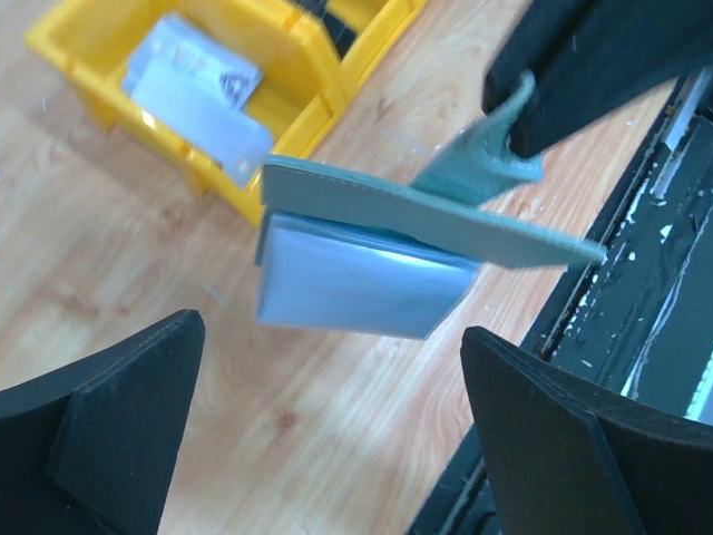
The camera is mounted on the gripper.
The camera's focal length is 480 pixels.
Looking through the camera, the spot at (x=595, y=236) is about 42.3 centimeters away.
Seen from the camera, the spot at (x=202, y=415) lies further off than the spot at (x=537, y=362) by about 21.2 centimeters.
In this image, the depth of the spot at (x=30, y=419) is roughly 7.3 centimeters.
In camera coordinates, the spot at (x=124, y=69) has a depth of 35.9 centimeters.
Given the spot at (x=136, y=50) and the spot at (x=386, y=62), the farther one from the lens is the spot at (x=386, y=62).
